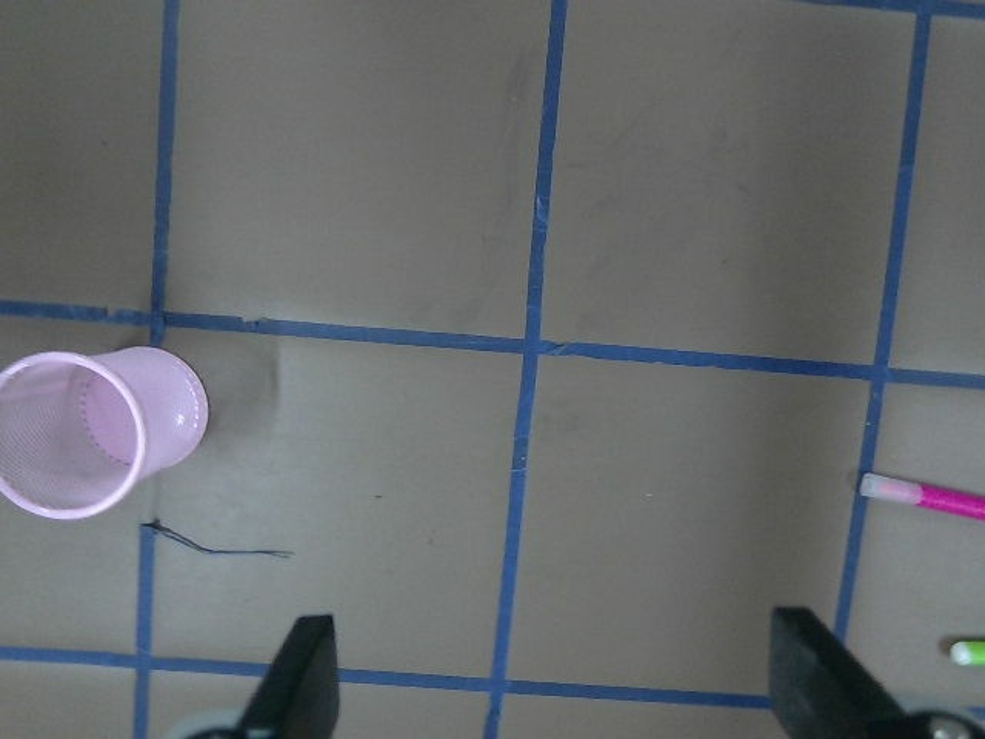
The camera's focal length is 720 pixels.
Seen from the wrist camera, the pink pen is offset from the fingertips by 290 millimeters to the right.
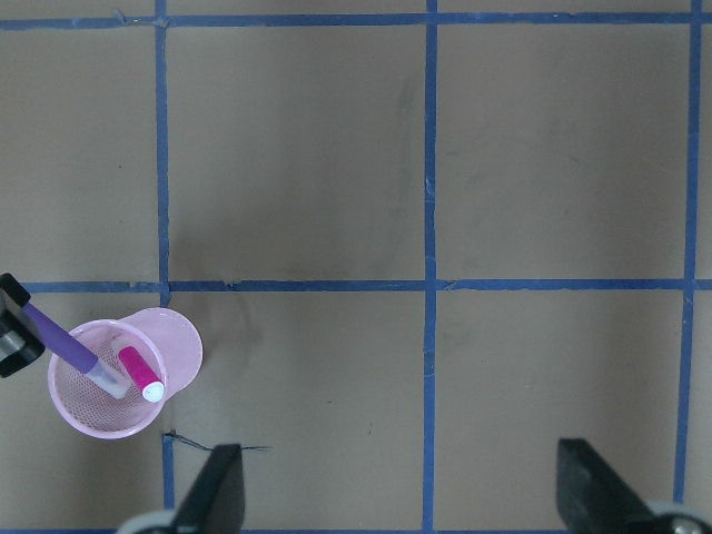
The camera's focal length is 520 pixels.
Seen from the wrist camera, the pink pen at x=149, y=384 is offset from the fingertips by 163 millimeters to the left.
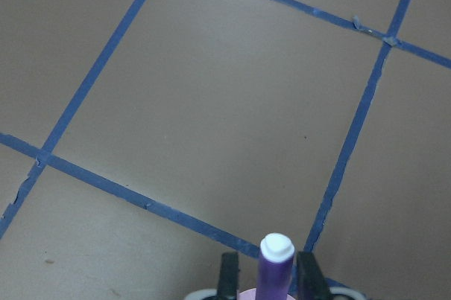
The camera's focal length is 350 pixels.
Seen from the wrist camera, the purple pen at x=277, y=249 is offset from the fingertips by 4 millimeters to the right.
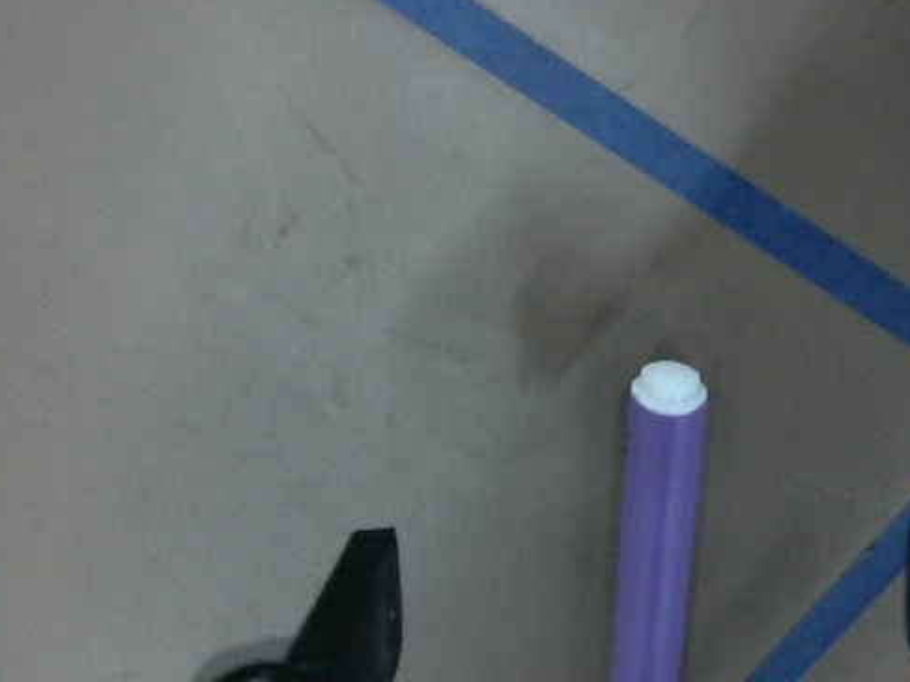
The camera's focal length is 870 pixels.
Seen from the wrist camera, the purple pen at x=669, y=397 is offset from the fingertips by 5 millimeters to the right.
